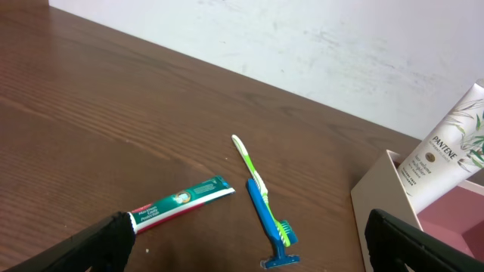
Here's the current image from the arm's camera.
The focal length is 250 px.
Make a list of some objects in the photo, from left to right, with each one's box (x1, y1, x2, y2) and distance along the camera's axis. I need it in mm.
toothpaste tube: [129, 176, 235, 233], 227 mm
green toothbrush: [231, 134, 297, 247], 273 mm
blue razor: [247, 179, 300, 269], 251 mm
white box: [351, 150, 484, 272], 361 mm
white Pantene tube: [398, 79, 484, 213], 245 mm

